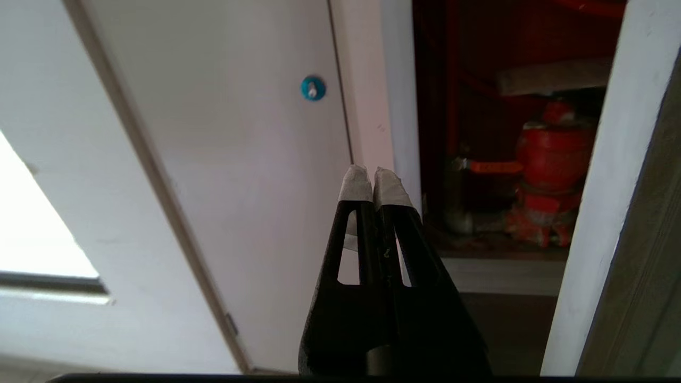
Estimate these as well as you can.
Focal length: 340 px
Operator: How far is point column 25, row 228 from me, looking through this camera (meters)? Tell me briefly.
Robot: Point column 25, row 228 sits about 1.23 metres away.
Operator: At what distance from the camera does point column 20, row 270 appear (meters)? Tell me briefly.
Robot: Its depth is about 1.40 metres.
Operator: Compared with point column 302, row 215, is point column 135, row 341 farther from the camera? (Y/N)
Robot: Y
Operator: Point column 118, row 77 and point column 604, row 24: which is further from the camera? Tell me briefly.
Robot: It's point column 118, row 77.
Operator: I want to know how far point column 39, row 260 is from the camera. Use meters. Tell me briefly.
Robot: Somewhere near 1.32 metres.
